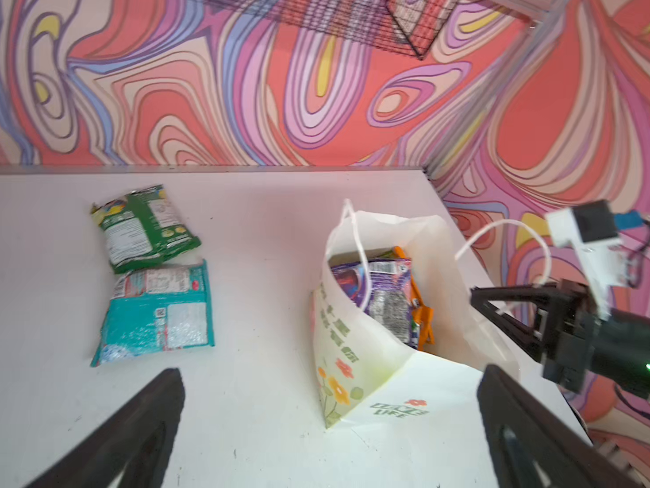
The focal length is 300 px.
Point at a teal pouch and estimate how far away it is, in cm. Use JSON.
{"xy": [159, 309], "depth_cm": 42.9}
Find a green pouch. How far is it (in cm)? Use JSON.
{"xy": [147, 236], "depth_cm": 49.4}
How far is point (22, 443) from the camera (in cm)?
34.2
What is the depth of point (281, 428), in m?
0.43
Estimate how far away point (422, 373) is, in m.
0.28
